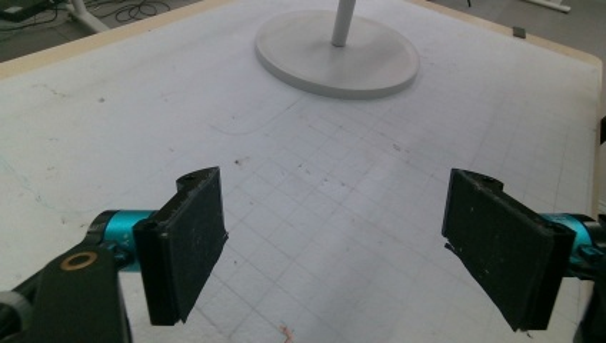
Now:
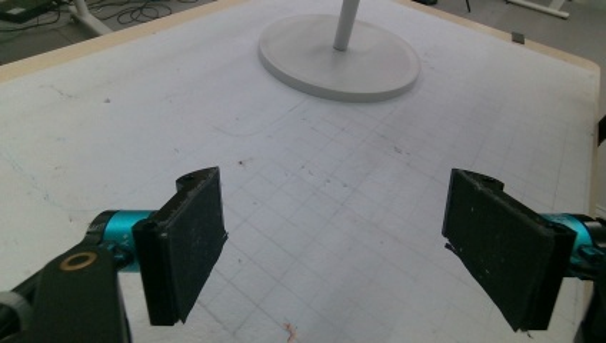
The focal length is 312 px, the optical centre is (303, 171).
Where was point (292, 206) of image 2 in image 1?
[289, 206]
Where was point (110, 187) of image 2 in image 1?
[104, 188]
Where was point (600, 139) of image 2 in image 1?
[602, 135]
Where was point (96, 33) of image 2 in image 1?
[94, 31]
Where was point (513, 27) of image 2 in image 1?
[514, 22]
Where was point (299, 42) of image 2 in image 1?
[296, 38]
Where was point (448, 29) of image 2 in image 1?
[447, 24]
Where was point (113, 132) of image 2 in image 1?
[107, 131]
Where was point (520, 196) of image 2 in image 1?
[522, 194]
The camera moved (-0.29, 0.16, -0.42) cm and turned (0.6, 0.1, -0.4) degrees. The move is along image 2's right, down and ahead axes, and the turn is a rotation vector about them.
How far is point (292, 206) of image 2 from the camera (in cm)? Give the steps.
In image 1: (289, 206)
Lens distortion: small
With the camera's turn undone = (289, 206) rotated by (-0.6, -0.1, 0.4) degrees = (288, 209)
Parallax in x = 288 − 292 = -4 px, too small to triangulate
Depth by eye ≈ 23.8 cm
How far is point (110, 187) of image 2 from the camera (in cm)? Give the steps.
In image 1: (104, 188)
Lens distortion: small
With the camera's turn undone = (104, 188) rotated by (-0.6, -0.1, 0.4) degrees = (103, 190)
Parallax in x = 103 − 110 = -7 px, too small to triangulate
Depth by eye ≈ 23.2 cm
